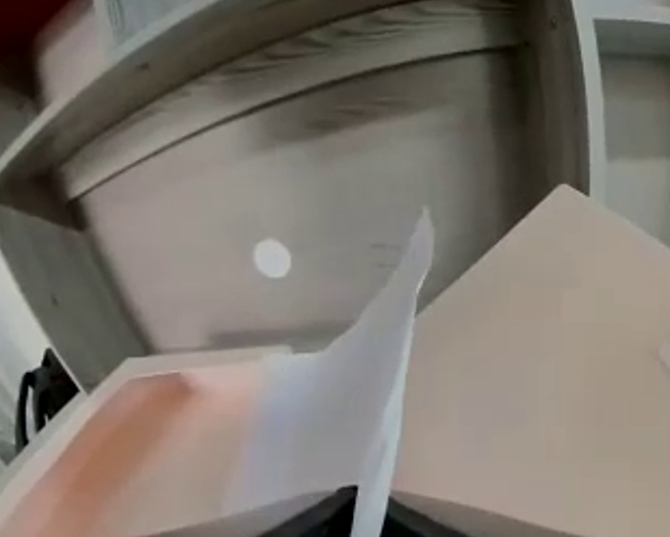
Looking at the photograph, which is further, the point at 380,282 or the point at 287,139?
the point at 380,282

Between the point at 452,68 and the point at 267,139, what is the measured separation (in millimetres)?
197

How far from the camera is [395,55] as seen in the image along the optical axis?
28.2 centimetres

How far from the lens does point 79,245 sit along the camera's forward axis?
458 millimetres

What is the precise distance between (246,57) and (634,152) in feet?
1.303

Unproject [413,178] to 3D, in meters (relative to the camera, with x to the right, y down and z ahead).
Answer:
(0.079, -0.094, 0.332)

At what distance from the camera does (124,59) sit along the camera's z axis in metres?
0.216

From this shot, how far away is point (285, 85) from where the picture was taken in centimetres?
31.5

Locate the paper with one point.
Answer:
[365, 397]

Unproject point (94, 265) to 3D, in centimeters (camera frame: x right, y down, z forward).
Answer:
(-39.2, -1.7, 48.0)

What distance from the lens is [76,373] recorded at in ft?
1.342

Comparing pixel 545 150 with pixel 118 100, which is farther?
pixel 118 100

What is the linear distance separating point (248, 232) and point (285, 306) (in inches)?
4.14

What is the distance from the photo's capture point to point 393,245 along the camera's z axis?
0.364 m

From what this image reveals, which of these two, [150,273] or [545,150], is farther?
[150,273]

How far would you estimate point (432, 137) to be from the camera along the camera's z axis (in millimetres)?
311

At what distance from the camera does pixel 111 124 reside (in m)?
0.359

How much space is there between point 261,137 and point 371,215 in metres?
0.146
